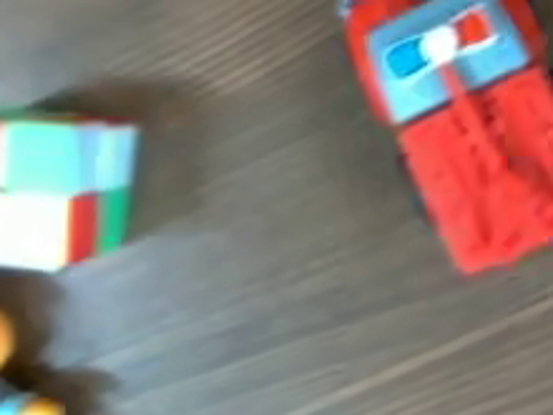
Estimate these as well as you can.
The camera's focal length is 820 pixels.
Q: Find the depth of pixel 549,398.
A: Close to 0.300 meters.
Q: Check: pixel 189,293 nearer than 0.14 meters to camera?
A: No
